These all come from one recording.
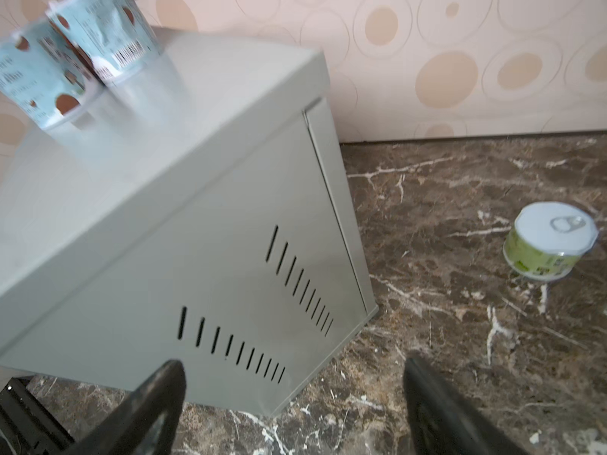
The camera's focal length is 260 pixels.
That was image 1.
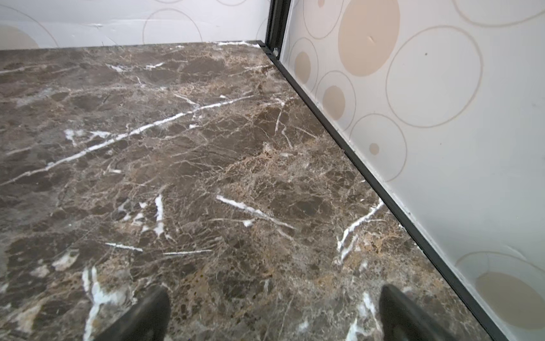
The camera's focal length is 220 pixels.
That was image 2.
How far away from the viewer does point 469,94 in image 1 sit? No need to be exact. Close to 51 centimeters.
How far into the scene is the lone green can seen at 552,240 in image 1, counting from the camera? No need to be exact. It's roughly 32 centimeters from the lens.
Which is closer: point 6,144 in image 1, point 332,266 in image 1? point 332,266 in image 1
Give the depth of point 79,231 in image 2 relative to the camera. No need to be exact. It's roughly 18 centimeters from the lens.
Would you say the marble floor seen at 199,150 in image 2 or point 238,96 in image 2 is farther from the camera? That's point 238,96 in image 2.
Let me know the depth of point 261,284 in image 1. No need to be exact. Close to 20 centimeters.
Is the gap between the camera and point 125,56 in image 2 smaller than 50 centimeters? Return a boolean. true
